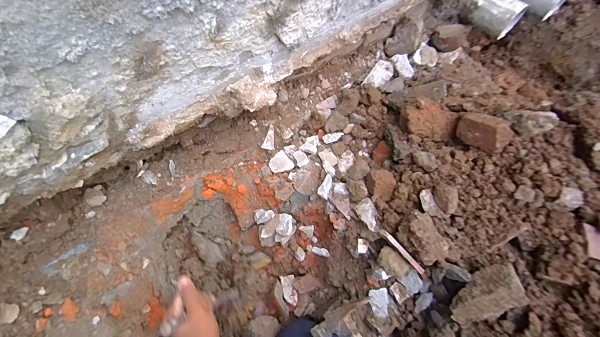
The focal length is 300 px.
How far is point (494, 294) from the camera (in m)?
0.446
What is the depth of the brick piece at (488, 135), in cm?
53.9
